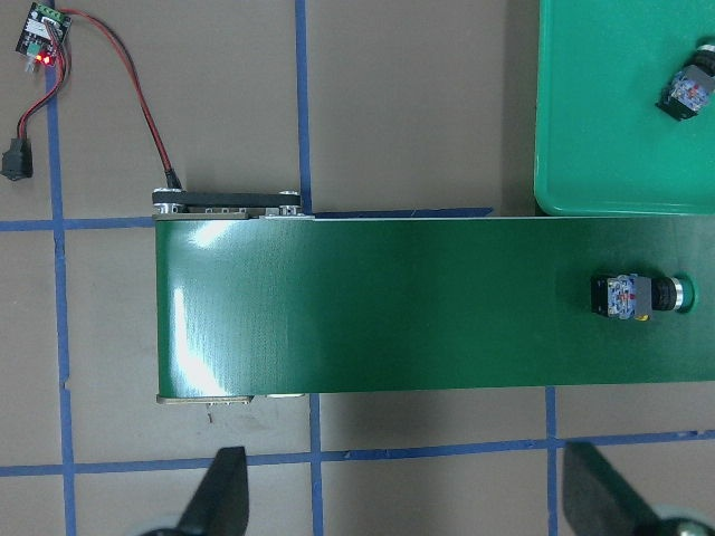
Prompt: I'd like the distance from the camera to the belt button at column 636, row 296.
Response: 43.5 cm.

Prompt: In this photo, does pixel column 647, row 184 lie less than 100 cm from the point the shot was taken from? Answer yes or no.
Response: Yes.

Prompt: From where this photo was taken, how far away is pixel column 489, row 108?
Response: 52.1 cm.

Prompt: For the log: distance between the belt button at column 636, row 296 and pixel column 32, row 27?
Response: 59.6 cm.

